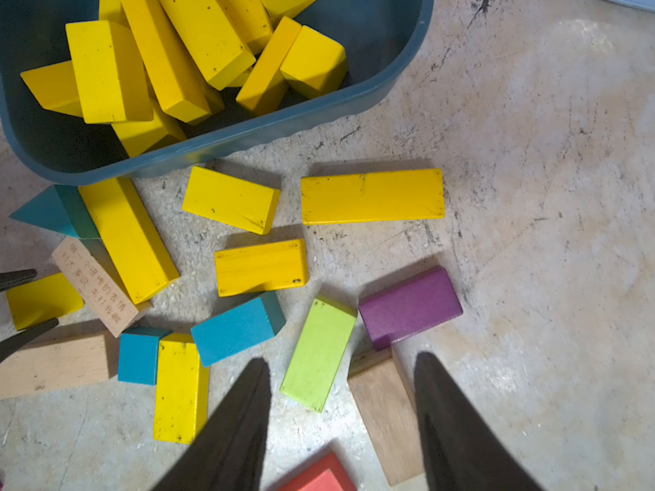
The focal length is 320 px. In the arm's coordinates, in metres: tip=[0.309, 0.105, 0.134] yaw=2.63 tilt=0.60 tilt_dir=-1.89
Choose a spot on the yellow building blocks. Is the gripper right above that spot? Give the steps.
Yellow building blocks: pixel (204, 26)
Going straight down, the gripper lands at: (362, 309)
Error right in the image ≈ -0.090 m
Error up in the image ≈ 0.156 m
Image right, in the arm's axes = (cos(yaw), sin(yaw)) = (cos(2.63), sin(2.63)) = (-0.872, 0.490)
Image up, in the arm's axes = (-sin(yaw), cos(yaw)) = (-0.490, -0.872)
Move = error right × image right + error up × image up = -0.090 × (-0.872, 0.490) + 0.156 × (-0.490, -0.872) = (0.002, -0.180) m
Target = tip + move = (0.309, 0.105) + (0.002, -0.180) = (0.311, -0.075) m
Distance to move = √(0.002² + (-0.180)²) = 0.180 m
Lined up (within 0.02 m)? 0.180 ≥ 0.02, so no
